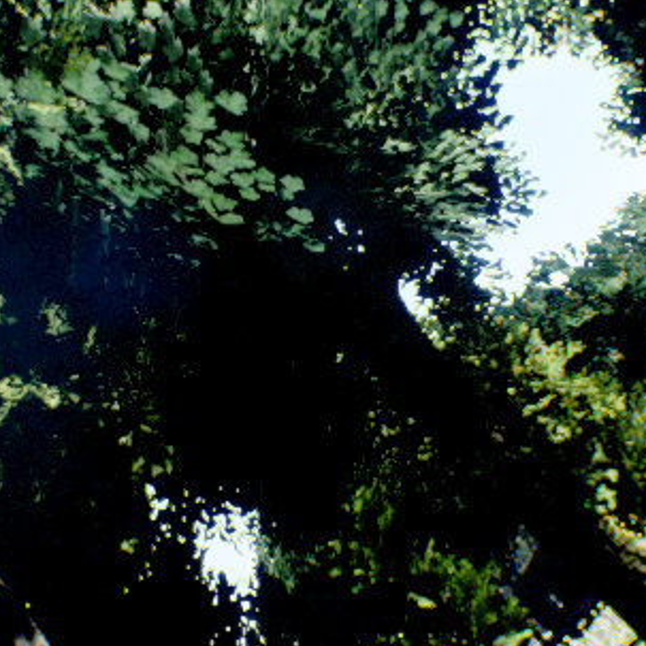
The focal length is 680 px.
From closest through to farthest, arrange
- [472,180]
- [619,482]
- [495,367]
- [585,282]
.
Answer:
[619,482]
[495,367]
[472,180]
[585,282]

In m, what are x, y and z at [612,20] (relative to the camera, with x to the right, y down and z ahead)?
(18.61, -20.00, 45.07)

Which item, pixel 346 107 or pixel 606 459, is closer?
pixel 606 459

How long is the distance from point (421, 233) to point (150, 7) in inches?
350

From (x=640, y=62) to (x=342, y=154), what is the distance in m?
31.3

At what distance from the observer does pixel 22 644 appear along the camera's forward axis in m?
7.42

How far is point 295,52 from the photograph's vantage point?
52.9ft

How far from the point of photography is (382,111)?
17.5 metres

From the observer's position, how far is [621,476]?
15.5 meters

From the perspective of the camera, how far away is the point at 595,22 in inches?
1828

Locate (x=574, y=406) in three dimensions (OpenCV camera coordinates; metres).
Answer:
(5.72, 1.76, 17.20)

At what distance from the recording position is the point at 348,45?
16.1m

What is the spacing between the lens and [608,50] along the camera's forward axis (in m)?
47.0

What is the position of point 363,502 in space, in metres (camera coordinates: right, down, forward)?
(2.43, 11.97, 50.01)

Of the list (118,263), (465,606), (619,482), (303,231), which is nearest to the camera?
(118,263)

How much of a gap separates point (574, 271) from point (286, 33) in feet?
186

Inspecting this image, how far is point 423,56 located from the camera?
16.9m

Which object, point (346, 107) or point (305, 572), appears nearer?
point (346, 107)

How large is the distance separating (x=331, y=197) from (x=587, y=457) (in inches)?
351

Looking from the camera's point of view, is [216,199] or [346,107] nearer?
[216,199]

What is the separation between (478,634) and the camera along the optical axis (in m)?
45.0

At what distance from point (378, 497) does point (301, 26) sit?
3837 centimetres

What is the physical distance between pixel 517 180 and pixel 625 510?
21.3 metres
